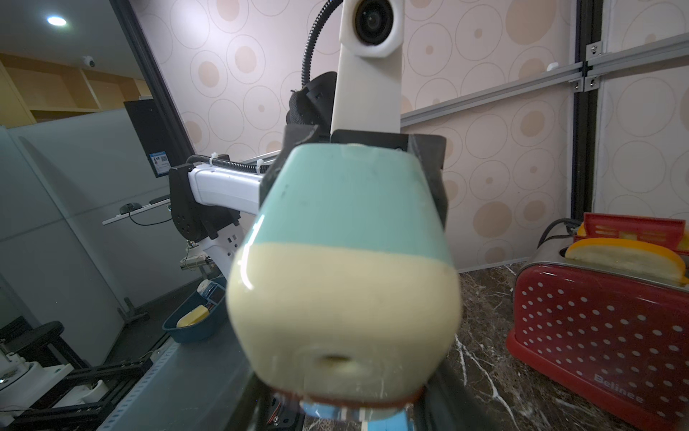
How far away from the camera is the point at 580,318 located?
32.3 cm

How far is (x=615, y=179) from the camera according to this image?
558 millimetres

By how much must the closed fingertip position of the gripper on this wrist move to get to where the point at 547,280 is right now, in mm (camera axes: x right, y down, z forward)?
(291, 37, 250)

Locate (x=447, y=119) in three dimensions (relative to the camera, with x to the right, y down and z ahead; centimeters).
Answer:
(26.8, -22.8, 62.3)

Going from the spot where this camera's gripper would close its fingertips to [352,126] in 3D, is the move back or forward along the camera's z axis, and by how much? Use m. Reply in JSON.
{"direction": "forward", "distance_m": 0.072}

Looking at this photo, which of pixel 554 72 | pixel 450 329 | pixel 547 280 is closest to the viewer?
pixel 450 329

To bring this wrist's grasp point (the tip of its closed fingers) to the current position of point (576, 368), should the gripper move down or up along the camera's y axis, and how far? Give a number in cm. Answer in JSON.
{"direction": "down", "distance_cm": 15.7}

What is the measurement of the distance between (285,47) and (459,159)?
52.4cm

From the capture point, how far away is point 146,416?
2.38 inches

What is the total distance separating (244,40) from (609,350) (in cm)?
87.2

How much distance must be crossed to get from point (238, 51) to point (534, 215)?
0.903m

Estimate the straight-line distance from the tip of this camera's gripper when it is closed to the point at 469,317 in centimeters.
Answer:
55.0

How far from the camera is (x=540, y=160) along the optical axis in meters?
0.635

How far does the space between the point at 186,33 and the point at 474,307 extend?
94.7cm

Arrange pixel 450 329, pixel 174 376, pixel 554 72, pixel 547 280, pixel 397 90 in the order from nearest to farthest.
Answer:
pixel 450 329 → pixel 397 90 → pixel 547 280 → pixel 554 72 → pixel 174 376

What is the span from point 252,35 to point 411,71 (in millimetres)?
406

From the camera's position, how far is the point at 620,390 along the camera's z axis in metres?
0.312

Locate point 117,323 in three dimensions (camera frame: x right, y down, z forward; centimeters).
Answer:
(-231.7, 104.2, 247.1)

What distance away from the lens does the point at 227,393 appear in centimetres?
6.4

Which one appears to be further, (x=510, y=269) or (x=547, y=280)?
(x=510, y=269)

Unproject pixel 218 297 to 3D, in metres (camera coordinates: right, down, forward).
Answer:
(-0.428, 0.263, 0.824)

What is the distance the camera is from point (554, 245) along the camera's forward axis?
383mm

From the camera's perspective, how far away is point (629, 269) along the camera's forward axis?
0.962ft

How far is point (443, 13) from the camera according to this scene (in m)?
0.554

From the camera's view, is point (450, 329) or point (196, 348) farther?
point (196, 348)

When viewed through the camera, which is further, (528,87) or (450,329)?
(528,87)

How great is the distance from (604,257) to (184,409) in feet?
1.473
